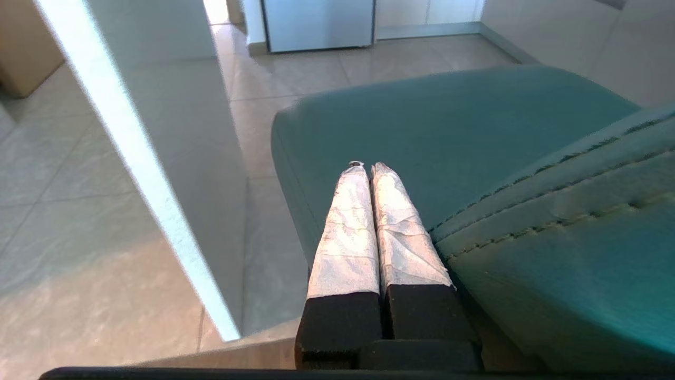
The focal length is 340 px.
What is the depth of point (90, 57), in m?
0.350
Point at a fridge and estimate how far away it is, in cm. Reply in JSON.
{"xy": [308, 24], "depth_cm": 196.5}
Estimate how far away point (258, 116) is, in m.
1.558
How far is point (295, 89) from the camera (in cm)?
174.2
